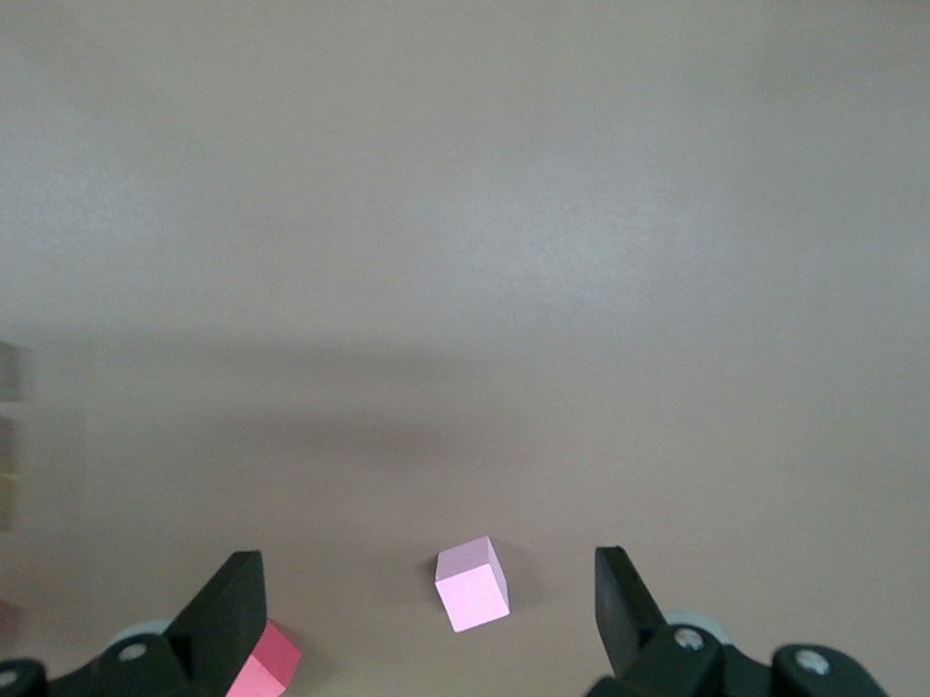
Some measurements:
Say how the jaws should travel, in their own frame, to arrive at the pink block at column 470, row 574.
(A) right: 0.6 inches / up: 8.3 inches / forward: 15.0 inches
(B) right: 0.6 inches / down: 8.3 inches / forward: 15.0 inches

B

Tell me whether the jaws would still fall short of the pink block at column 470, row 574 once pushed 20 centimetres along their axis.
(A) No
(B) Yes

B

